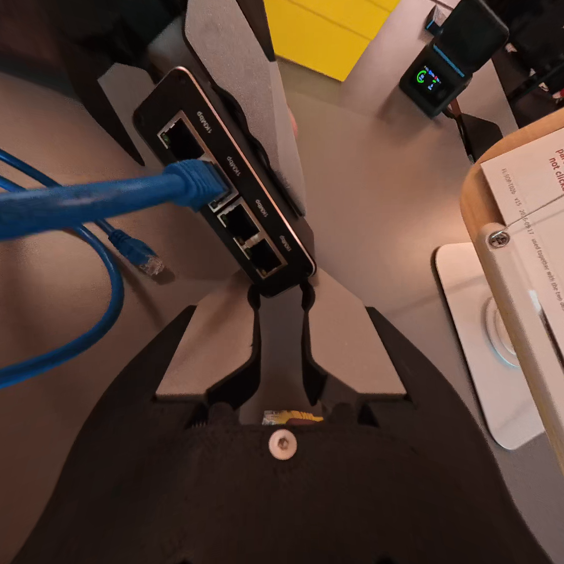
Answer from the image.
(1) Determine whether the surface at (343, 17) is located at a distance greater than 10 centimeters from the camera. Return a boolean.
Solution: True
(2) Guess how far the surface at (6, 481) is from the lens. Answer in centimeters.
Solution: I'd say 12.8 centimeters.
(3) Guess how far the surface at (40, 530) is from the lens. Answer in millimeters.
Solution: Roughly 42 millimeters from the viewpoint.
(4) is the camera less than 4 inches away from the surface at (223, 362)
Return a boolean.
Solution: True
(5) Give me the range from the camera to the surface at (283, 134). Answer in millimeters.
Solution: 108 millimeters or so.
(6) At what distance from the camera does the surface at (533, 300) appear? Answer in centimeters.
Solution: I'd say 16.6 centimeters.
